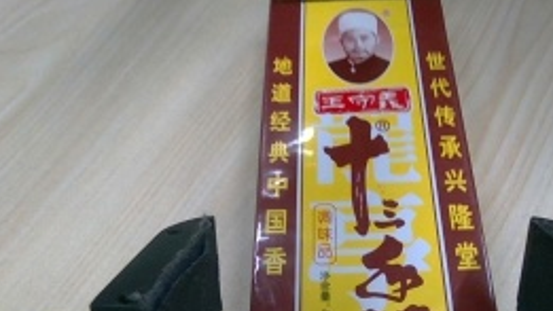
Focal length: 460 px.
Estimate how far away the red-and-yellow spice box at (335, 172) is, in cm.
12.4
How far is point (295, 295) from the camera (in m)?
0.11
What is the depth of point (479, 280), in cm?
11.0
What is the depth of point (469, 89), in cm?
16.8
